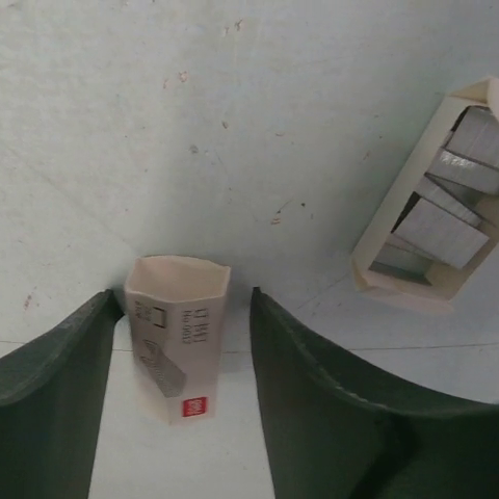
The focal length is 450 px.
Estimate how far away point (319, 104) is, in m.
0.119
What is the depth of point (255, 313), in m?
0.129
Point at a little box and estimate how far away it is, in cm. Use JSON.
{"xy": [176, 348], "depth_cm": 13.3}
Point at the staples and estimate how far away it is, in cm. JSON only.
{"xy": [457, 231], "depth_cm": 12.6}
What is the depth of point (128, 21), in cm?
10.8
